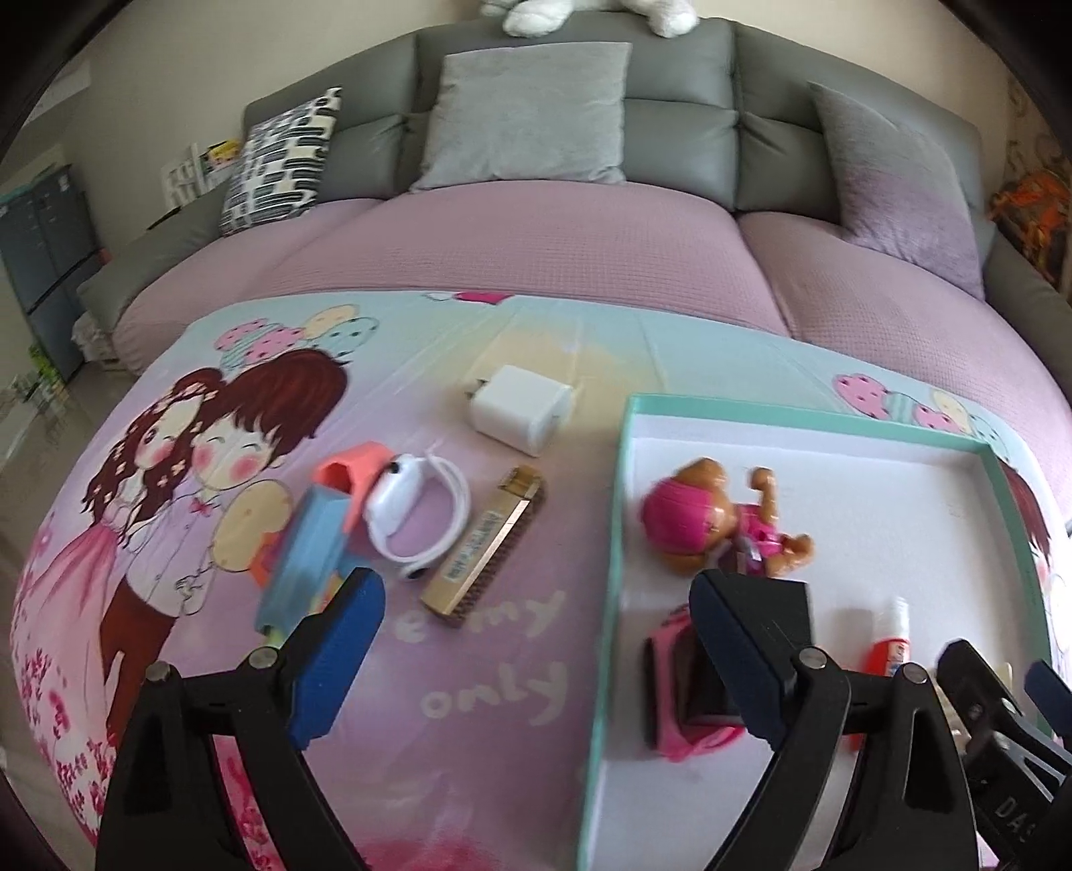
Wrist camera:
### If this image were displayed normally, would the blue-orange toy show up on the left or right half?
left

### After a left-right flip of the picture, where would the blue-orange toy sit relative to the pink toy car: right or left?
right

### If they were matching objects, which would take up fewer pixels in this wrist-camera shot, the blue-orange toy or the white charger?
the white charger

### Which sits closer to the frame's right border: the pink toy car or the gold harmonica?
the pink toy car

